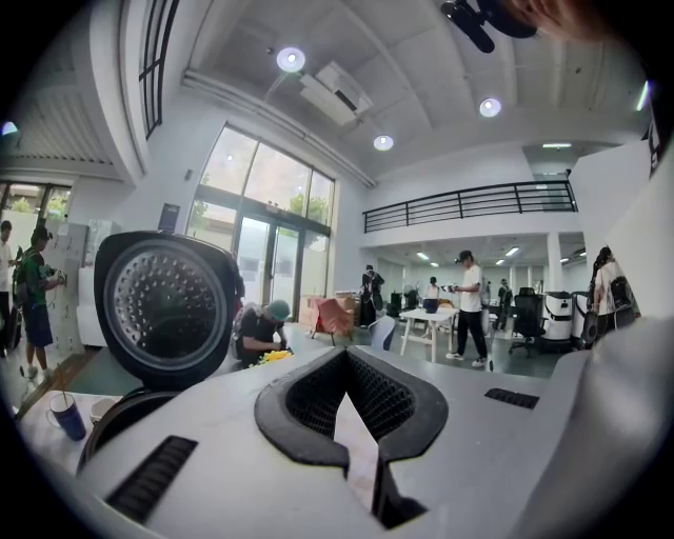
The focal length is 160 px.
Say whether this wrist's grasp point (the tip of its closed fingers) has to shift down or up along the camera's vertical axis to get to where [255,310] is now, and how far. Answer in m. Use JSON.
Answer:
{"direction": "down", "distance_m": 0.345}

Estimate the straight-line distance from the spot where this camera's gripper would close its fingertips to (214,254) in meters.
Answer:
0.261

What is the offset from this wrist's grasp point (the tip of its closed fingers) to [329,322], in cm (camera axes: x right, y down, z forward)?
(-23.8, 87.6, 252.9)

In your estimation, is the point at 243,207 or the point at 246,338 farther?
the point at 243,207

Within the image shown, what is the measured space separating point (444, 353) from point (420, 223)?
10.934 feet

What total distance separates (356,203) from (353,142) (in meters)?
2.079

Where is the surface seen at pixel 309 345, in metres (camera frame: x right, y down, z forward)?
(-0.561, 1.301, 2.491)

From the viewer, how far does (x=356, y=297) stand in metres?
4.051

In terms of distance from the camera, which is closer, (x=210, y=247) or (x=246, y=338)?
(x=210, y=247)

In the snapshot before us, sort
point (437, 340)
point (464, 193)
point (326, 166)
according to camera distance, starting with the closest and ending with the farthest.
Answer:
point (437, 340) < point (464, 193) < point (326, 166)

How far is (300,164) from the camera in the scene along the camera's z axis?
396.6 cm

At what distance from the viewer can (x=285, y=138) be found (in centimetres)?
320.4

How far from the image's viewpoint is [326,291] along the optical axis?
4.612 metres

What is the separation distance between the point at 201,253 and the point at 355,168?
5.506 meters

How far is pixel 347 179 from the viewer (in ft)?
16.505

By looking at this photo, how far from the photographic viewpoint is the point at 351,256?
199.77 inches

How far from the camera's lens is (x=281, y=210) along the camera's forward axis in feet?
11.627

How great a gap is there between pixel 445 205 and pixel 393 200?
5.523 ft

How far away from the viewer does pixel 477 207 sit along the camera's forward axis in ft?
10.184

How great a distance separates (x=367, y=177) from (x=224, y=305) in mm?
5886

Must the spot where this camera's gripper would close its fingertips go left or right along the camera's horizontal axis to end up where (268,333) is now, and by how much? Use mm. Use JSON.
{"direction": "left", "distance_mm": 751}

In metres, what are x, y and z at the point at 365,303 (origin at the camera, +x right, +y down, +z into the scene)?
(0.581, 0.878, 3.882)

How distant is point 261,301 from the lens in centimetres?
325.2

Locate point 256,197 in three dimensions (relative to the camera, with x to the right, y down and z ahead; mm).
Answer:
(-1904, -1576, 3110)

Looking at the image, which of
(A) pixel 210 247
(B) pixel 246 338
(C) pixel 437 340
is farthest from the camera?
(C) pixel 437 340

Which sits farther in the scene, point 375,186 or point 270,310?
point 375,186

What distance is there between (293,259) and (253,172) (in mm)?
2279
